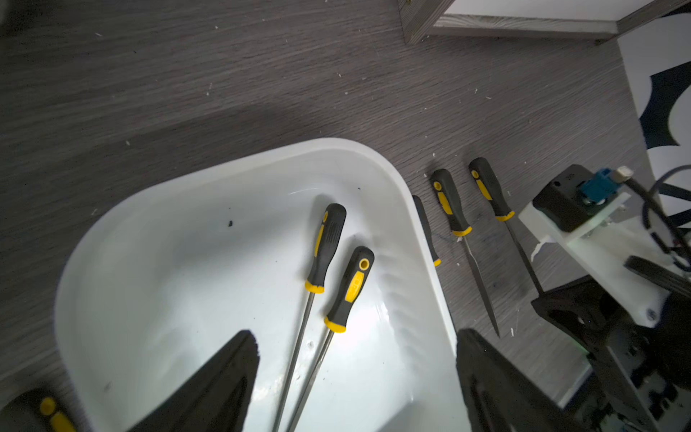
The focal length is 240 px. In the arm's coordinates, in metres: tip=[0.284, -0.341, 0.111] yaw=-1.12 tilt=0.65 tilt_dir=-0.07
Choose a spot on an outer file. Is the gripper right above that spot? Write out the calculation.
Outer file: at (349, 289)
Going straight down, the gripper lands at: (311, 294)
Gap right in the image: about 0.028 m
Gap up in the image: about 0.002 m
Image right, in the arm's axes = (cos(yaw), sin(yaw)) = (cos(-1.12), sin(-1.12)) = (0.436, -0.900)
Image up, in the arm's axes = (-sin(yaw), cos(yaw)) = (0.900, 0.436)
Move = gap right * image right + gap up * image up = 0.028 * (0.436, -0.900) + 0.002 * (0.900, 0.436) = (0.014, -0.024) m
New position = tip + move = (0.284, -0.341) + (0.014, -0.024) = (0.298, -0.365) m
Distance to move = sqrt(0.014^2 + (-0.024)^2) = 0.028 m
Lined up (within 0.02 m)? 0.028 >= 0.02, so no
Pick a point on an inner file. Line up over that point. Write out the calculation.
Inner file: at (324, 248)
Going straight down, the gripper lands at: (311, 294)
Gap right in the image: about 0.007 m
Gap up in the image: about 0.031 m
Image right, in the arm's axes = (cos(yaw), sin(yaw)) = (cos(-1.12), sin(-1.12)) = (0.436, -0.900)
Image up, in the arm's axes = (-sin(yaw), cos(yaw)) = (0.900, 0.436)
Move = gap right * image right + gap up * image up = 0.007 * (0.436, -0.900) + 0.031 * (0.900, 0.436) = (0.031, 0.007) m
New position = tip + move = (0.284, -0.341) + (0.031, 0.007) = (0.315, -0.334) m
Distance to move = sqrt(0.031^2 + 0.007^2) = 0.032 m
Lined up to begin with (within 0.02 m)? 0.032 >= 0.02, so no
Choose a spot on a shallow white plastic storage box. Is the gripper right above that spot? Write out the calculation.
Shallow white plastic storage box: at (329, 144)
Going straight down, the gripper lands at: (311, 294)
Gap right in the image: about -0.003 m
Gap up in the image: about 0.084 m
Image right, in the arm's axes = (cos(yaw), sin(yaw)) = (cos(-1.12), sin(-1.12)) = (0.436, -0.900)
Image up, in the arm's axes = (-sin(yaw), cos(yaw)) = (0.900, 0.436)
Move = gap right * image right + gap up * image up = -0.003 * (0.436, -0.900) + 0.084 * (0.900, 0.436) = (0.074, 0.039) m
New position = tip + move = (0.284, -0.341) + (0.074, 0.039) = (0.358, -0.302) m
Distance to move = sqrt(0.074^2 + 0.039^2) = 0.084 m
Lined up (within 0.02 m)? 0.084 >= 0.02, so no
